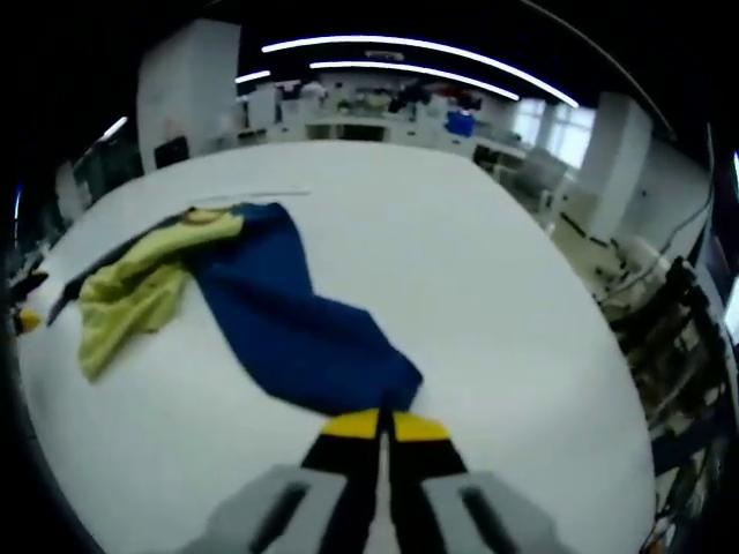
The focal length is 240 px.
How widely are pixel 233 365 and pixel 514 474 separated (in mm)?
212

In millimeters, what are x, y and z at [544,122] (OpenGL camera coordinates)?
(3676, 3944, -3354)

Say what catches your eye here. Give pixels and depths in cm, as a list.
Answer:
- garment (277, 323): 17.6 cm
- white table (485, 277): 25.1 cm

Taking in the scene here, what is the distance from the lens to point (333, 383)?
0.14m

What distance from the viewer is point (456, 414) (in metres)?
0.14

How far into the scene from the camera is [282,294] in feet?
0.59

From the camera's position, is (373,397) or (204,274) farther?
(204,274)

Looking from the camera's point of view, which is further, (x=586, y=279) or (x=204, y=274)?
(x=586, y=279)

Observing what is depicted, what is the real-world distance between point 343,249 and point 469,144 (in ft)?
7.47

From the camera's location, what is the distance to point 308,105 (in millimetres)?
1696

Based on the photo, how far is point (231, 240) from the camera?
24.1 cm

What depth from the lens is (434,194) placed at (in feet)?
1.39

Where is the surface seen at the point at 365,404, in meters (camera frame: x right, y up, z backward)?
(-0.008, -0.059, -0.126)

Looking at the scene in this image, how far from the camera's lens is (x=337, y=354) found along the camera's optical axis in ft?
0.53

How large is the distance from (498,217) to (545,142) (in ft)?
18.86

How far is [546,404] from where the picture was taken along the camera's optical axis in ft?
0.48

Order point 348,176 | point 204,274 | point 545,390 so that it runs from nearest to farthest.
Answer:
point 545,390, point 204,274, point 348,176

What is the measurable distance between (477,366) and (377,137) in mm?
3213
